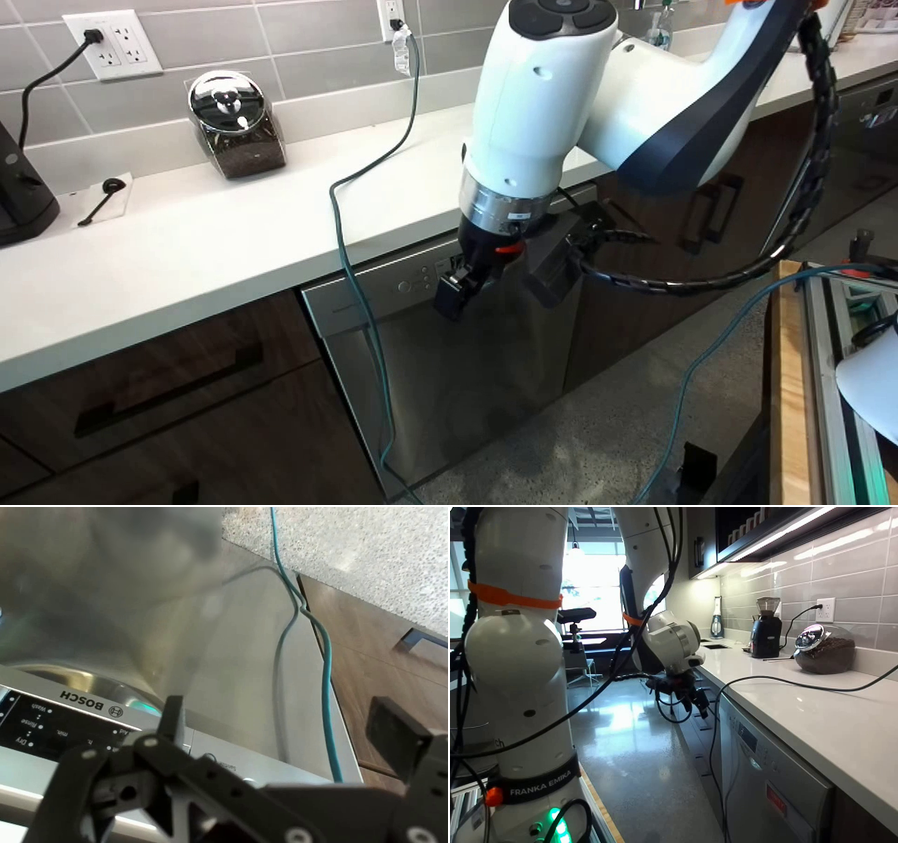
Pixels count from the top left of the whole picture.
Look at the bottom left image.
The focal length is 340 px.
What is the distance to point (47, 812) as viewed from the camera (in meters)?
0.082

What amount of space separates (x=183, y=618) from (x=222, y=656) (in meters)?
0.083

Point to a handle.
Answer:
[441,646]

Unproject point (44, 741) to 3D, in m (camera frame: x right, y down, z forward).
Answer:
(-0.132, 0.048, 0.245)

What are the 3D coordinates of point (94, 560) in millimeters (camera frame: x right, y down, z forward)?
(-191, -168, 496)

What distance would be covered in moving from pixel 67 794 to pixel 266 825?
5.3cm

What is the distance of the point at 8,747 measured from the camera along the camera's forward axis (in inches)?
9.19

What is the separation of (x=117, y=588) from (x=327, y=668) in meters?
0.294

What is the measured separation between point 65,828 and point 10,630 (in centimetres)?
30.9

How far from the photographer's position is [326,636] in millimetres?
451

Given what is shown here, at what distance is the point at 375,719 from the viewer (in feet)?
0.511

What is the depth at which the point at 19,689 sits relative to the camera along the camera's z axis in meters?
0.262

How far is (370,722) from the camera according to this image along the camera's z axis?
161 millimetres

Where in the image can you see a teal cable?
[326,660]

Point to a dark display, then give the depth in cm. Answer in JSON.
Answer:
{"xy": [49, 725], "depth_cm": 25.3}

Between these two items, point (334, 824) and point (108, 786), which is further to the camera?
point (108, 786)

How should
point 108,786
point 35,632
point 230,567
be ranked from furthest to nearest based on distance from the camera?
1. point 230,567
2. point 35,632
3. point 108,786

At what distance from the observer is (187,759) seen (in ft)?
0.325

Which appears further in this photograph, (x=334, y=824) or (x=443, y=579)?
(x=443, y=579)

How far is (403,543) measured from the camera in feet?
2.899
